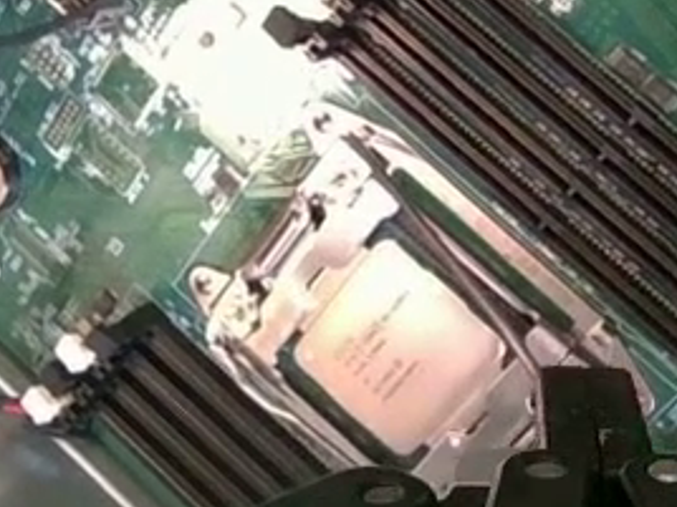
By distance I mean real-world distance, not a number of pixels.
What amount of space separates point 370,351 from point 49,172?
10.0cm

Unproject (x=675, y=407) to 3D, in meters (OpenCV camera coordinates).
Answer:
(0.074, 0.034, 0.216)

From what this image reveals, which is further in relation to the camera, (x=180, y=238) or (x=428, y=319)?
(x=180, y=238)

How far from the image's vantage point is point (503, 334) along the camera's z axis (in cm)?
22.2

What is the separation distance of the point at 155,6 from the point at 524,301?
0.369 ft

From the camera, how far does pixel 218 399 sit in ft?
0.88

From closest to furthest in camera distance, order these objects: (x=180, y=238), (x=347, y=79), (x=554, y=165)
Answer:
(x=554, y=165) < (x=347, y=79) < (x=180, y=238)

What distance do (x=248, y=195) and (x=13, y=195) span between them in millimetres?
70

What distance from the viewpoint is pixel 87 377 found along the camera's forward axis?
10.55 inches

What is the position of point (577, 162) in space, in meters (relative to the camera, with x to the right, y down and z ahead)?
(0.051, -0.019, 0.207)

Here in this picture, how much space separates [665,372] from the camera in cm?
21.5

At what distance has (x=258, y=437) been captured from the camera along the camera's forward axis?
267 mm

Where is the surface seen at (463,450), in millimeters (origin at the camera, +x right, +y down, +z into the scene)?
(29, 45, 236)

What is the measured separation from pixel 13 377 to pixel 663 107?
0.19 metres

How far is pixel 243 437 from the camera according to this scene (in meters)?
0.27

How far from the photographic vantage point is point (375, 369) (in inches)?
9.38

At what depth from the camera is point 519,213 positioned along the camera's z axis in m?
0.21

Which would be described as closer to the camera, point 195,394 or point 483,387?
point 483,387

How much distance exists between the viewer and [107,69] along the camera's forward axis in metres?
0.26

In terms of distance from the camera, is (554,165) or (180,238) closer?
(554,165)

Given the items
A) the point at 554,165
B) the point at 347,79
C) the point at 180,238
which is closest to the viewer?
the point at 554,165

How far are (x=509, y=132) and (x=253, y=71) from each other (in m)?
0.07

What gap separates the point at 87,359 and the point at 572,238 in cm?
12.7
